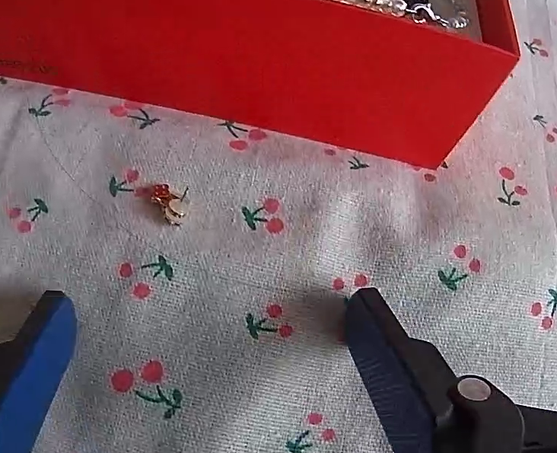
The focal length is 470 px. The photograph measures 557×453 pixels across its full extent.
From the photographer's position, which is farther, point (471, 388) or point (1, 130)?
point (1, 130)

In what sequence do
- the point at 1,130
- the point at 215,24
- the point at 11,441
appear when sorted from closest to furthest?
1. the point at 11,441
2. the point at 215,24
3. the point at 1,130

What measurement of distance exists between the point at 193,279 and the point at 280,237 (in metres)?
0.026

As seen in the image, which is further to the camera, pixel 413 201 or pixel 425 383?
pixel 413 201

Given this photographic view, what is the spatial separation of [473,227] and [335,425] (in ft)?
0.232

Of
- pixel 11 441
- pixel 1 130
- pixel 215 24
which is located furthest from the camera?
pixel 1 130

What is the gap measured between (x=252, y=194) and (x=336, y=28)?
52 millimetres

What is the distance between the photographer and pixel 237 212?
0.130 metres

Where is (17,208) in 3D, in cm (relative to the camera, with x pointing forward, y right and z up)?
(12.1, -7.5, 0.4)

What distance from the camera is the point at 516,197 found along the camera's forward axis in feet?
0.470

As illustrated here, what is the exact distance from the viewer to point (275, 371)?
0.112 m

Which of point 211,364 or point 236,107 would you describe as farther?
point 236,107

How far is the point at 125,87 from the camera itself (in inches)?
5.41

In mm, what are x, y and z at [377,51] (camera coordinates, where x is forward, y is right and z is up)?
(107, 25, 42)

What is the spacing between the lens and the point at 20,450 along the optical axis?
2.81 inches

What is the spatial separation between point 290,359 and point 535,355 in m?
0.073

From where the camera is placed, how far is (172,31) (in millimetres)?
112

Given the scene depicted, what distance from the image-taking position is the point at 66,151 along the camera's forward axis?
0.431ft

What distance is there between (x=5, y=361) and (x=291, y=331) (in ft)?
0.222

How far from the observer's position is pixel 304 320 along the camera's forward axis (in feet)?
0.387

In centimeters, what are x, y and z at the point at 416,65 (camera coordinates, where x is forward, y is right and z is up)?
(10.8, 3.5, 3.9)

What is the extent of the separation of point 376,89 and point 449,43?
0.026m

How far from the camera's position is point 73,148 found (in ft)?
0.434
